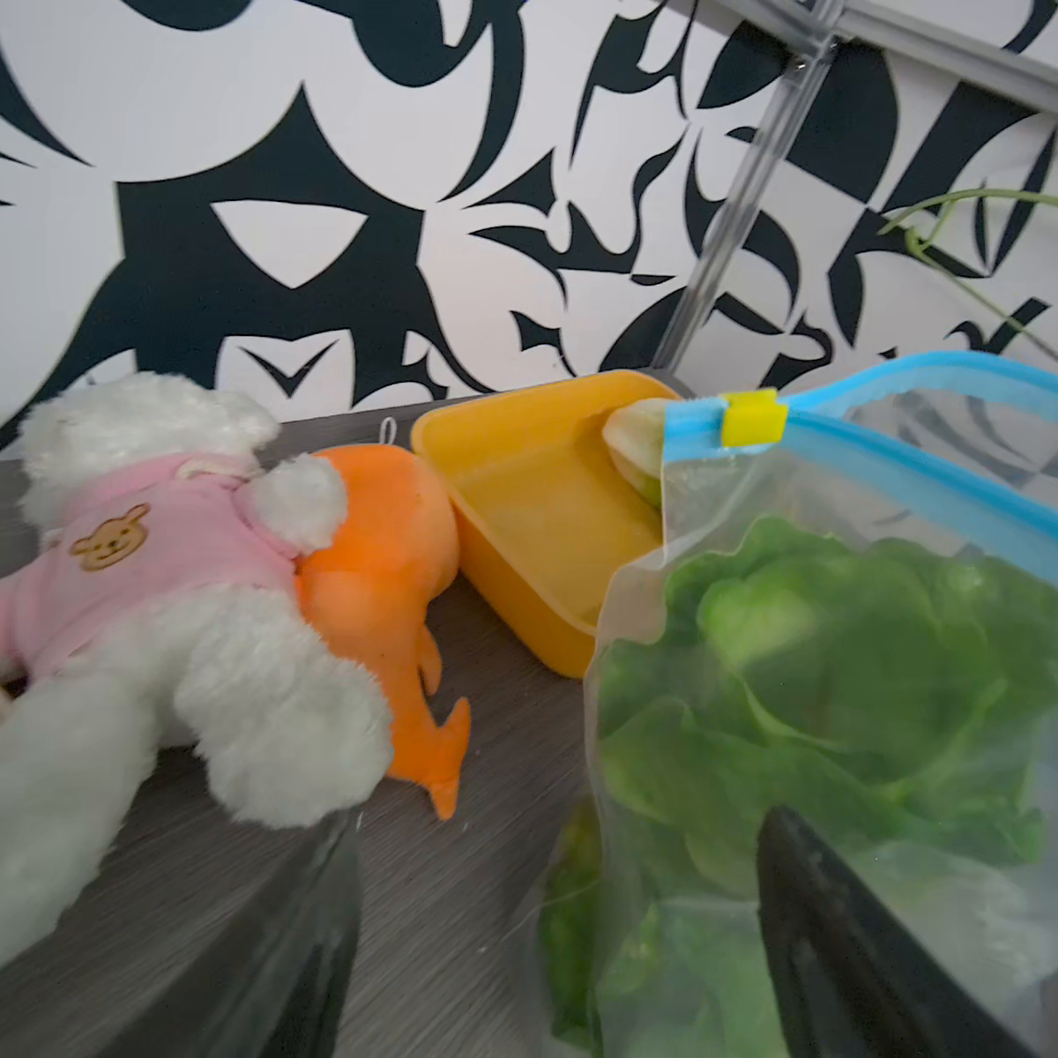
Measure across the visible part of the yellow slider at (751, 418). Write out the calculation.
True span ~ 1.6 cm
Opposite edges: (723, 421), (787, 415)
Span in pixels = sqrt((787 - 723)**2 + (421 - 415)**2) = 64 px
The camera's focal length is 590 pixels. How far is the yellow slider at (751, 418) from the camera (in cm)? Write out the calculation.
Distance = focal length * true span / span in pixels = 590 * 1.6 / 64 = 14.8 cm
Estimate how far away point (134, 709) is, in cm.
25.5
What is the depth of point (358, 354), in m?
0.548
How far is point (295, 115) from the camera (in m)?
0.402
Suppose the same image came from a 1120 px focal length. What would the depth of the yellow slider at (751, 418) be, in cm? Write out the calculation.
Distance = focal length * true span / span in pixels = 1120 * 1.6 / 64 = 28.0 cm
